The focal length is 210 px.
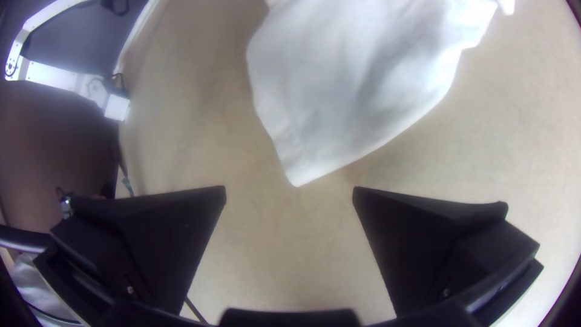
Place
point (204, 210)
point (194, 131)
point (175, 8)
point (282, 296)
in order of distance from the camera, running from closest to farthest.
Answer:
1. point (204, 210)
2. point (282, 296)
3. point (194, 131)
4. point (175, 8)

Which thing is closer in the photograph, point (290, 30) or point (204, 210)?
point (204, 210)

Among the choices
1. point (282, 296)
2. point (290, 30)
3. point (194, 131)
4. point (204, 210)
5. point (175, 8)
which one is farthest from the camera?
point (175, 8)

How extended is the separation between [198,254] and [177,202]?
3.1cm

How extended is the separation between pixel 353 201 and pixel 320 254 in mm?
47

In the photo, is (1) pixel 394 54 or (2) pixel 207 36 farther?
(2) pixel 207 36

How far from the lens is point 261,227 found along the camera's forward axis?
151 millimetres

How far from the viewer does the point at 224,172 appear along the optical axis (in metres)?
0.18

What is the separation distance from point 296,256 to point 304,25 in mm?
186

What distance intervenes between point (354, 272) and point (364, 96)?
0.12 m

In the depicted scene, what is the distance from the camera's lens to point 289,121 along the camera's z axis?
0.15 meters

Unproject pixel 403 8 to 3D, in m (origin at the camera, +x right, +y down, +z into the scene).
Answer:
(0.087, -0.101, 0.120)

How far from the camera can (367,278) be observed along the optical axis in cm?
10.7

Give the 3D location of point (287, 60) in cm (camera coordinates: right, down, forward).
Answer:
(-0.3, -6.5, 16.4)

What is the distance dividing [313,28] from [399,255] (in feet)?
0.55

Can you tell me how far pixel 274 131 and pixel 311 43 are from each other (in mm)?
77

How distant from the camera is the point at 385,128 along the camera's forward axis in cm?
12.0

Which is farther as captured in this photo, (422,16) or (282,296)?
(282,296)

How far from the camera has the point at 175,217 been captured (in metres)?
0.06

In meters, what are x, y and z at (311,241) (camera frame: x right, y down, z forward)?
(0.014, 0.070, 0.130)

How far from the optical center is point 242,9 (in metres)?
0.21

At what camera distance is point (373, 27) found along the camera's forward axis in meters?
0.13

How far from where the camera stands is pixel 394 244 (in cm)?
6.7
